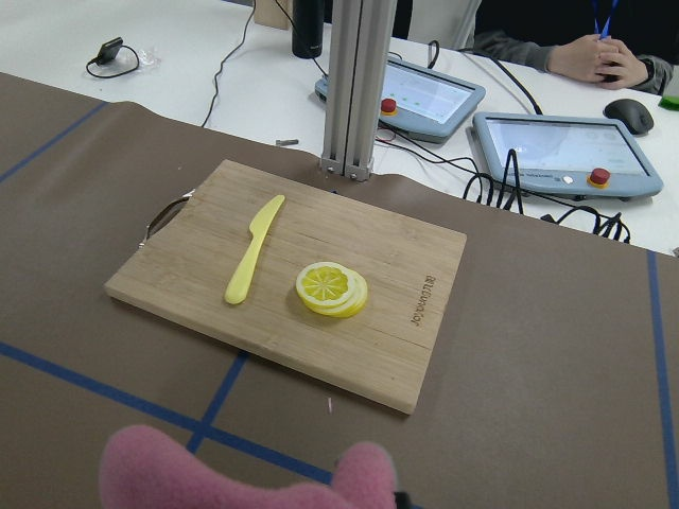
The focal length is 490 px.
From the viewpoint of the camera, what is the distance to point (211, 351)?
470mm

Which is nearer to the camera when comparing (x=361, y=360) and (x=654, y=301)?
(x=361, y=360)

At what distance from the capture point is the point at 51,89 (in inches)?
30.08

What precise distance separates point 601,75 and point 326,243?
911 millimetres

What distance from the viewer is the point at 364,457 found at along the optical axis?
6.06 inches

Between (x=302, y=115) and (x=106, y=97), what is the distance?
1.265 feet

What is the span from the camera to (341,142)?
626mm

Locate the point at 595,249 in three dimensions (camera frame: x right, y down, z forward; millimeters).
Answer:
(314, -4, 605)

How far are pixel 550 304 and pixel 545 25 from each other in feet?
3.034

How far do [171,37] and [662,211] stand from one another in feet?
3.572

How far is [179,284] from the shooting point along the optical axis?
1.645 ft

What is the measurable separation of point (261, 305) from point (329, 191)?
0.680 feet

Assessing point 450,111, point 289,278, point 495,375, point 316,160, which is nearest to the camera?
point 495,375

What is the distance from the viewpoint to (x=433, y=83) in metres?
1.022

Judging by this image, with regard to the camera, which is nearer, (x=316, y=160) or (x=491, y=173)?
(x=316, y=160)

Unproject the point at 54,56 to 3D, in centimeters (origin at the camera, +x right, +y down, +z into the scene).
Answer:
(-61.5, -42.2, 105.1)

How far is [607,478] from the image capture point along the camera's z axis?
414 mm

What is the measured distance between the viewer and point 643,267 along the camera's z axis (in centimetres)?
58.9

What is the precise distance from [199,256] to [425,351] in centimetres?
25.8

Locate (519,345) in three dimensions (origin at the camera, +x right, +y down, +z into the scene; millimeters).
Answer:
(182, 94, 500)

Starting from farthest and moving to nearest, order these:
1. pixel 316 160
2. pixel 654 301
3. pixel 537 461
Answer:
pixel 316 160, pixel 654 301, pixel 537 461

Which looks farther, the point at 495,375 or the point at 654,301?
the point at 654,301

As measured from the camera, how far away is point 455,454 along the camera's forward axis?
419 millimetres
